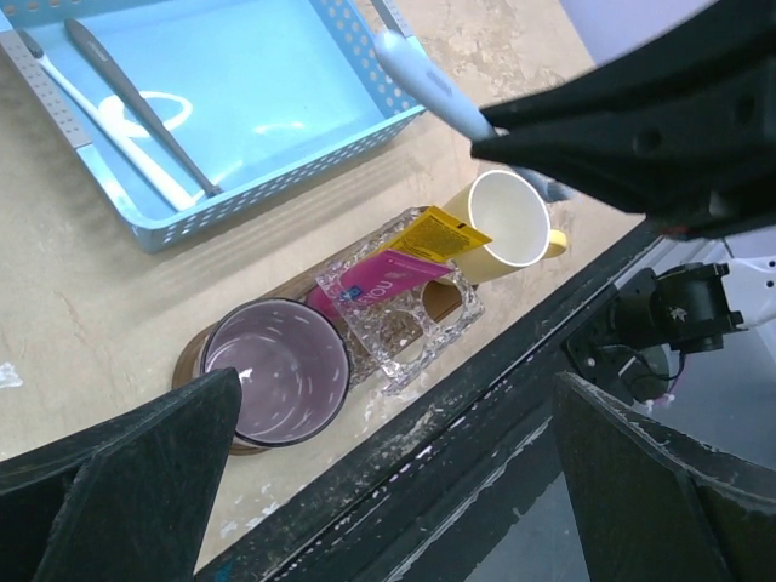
<question>Lateral shift needed to align the end effector with the pink toothpaste? (Unit: mm) Answer in JSON. Count right as positive.</question>
<answer>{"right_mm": -11}</answer>
<question>How far to the left or right of where the gripper is pointing is the blue basket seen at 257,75? (Unit: mm) Answer in JSON. Use signs: + is right.</question>
<answer>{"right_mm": -142}</answer>
<question>Which side of the fingers is the mug seen at 497,205 on, and how far over? (Unit: mm) Answer in JSON. Count right as positive.</question>
<answer>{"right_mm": 70}</answer>
